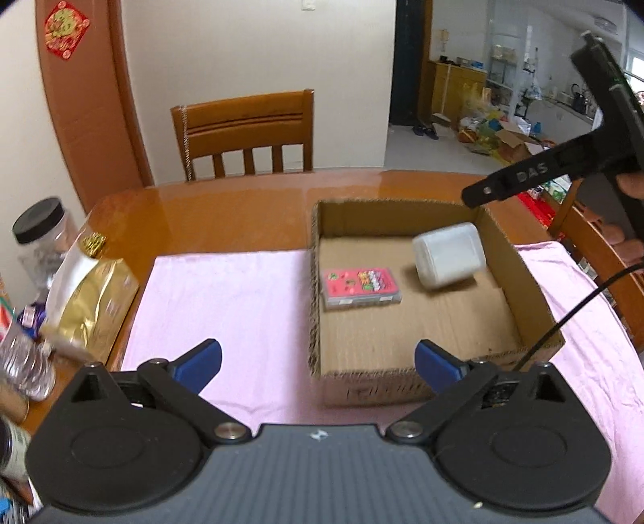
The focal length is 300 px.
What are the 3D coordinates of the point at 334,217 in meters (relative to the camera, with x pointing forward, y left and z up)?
(0.401, -0.022, 0.073)

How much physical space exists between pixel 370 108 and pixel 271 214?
5.729 ft

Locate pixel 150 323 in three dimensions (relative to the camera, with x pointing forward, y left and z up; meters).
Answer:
(0.328, 0.209, -0.066)

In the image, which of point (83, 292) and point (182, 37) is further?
point (182, 37)

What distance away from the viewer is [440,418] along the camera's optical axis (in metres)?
0.063

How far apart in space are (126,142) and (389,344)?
2137 millimetres

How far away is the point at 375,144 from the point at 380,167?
204mm

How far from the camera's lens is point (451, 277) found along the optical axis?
337 millimetres

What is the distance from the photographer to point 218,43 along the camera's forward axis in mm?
1397

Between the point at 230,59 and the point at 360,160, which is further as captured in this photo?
the point at 360,160

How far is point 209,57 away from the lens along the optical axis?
1451mm

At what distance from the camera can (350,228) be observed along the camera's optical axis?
16.35 inches

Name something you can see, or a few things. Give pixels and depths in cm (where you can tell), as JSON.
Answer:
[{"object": "gold bag", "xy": [96, 298], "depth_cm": 28.5}, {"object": "pink case", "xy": [361, 288], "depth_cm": 33.0}, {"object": "box", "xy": [499, 241], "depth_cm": 34.9}, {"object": "jar", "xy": [40, 233]}, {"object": "pink cloth", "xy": [226, 290], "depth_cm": 36.8}, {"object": "white bottle", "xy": [449, 254], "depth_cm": 34.3}]

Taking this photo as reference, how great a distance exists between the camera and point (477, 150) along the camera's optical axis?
278.8 cm

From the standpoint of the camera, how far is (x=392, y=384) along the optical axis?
0.733ft

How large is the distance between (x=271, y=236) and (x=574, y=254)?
2.137 ft

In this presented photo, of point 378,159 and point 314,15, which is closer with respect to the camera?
point 314,15

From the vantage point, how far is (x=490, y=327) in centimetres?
30.8
